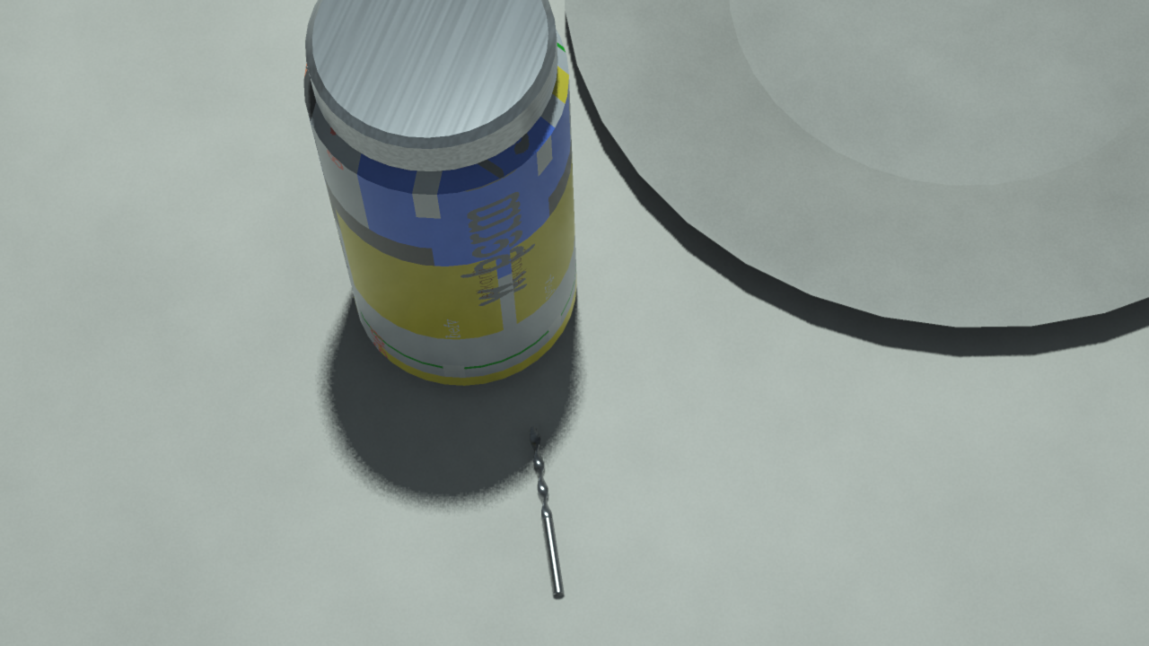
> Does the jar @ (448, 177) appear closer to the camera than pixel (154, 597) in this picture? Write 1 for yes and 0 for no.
1
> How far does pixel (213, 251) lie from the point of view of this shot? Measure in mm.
667 millimetres
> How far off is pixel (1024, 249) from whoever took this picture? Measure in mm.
650 millimetres
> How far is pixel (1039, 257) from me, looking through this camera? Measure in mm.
648 millimetres
